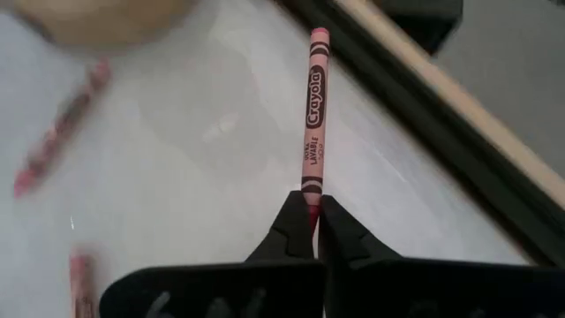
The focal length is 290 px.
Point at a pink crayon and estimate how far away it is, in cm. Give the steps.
Position in the image: (41, 155)
Endpoints: (14, 196), (107, 61)
Size in pixels = √((107 − 14)² + (196 − 61)²) = 164 px
Real size ≈ 10.2 cm
Depth = focal length × real size / size in pixels = 290 × 10.2 / 164 = 18.0 cm
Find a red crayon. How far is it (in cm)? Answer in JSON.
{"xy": [314, 133], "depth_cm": 10.8}
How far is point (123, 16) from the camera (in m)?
0.17
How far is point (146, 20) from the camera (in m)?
0.18
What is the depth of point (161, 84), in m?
0.19
